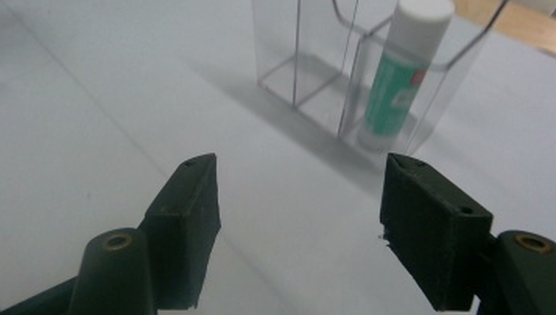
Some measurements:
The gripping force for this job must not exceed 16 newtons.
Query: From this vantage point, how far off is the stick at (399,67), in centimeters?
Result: 16.6 cm.
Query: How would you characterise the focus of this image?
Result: Soft and slightly blurry
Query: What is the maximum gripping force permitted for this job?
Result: 16 newtons
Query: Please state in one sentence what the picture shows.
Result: The picture shows an open black gripper facing a transparent container with a green and white tube inside, on a pale surface.
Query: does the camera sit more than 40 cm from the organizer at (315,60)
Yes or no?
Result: No.
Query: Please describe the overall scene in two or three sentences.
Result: Two black gripper fingers extend over a pale surface from the lower part of the view. Beyond them stands a clear, divided container holding a green and white cylindrical tube. A patch of wood-coloured surface is visible in the upper right corner.
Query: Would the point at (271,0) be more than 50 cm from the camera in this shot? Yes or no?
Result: No.
